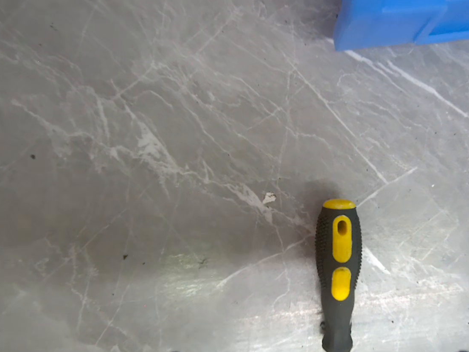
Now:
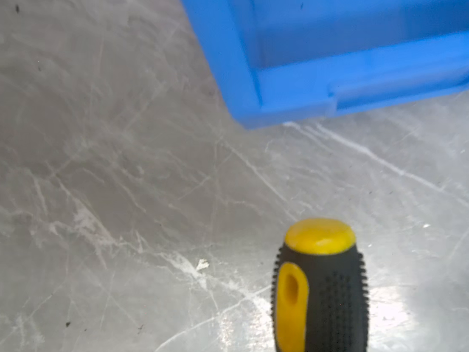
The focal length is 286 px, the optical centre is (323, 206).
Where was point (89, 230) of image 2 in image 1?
[153, 157]
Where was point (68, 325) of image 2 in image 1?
[125, 257]
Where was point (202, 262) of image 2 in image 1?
[269, 195]
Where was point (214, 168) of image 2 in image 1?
[286, 99]
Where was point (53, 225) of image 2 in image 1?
[114, 150]
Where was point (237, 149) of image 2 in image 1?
[310, 81]
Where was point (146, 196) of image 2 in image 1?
[215, 124]
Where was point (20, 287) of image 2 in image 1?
[75, 215]
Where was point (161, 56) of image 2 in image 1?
out of view
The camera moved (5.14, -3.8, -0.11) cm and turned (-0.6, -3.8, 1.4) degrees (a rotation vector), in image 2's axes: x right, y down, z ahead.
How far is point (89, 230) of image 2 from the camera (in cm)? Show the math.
Same point in image 1: (153, 157)
Lens distortion: small
With the camera's turn undone = (153, 157) rotated by (0.6, 3.8, -1.4) degrees = (176, 160)
Disparity in x = 176 - 89 = 87 px
Pixels from centre = 176 - 323 = -147 px
Depth = (focal length * move right - pixels from centre * move ahead) / disparity = (286 * 5.14 - (-147) * (-0.11)) / 87 = (1470.04 - 16.17) / 87 = 1453.87 / 87 = 16.7 cm
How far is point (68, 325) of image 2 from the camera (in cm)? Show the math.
Same point in image 1: (125, 257)
Lens distortion: small, but non-square pixels can throw off triangulation
Depth by eye: about 16.9 cm
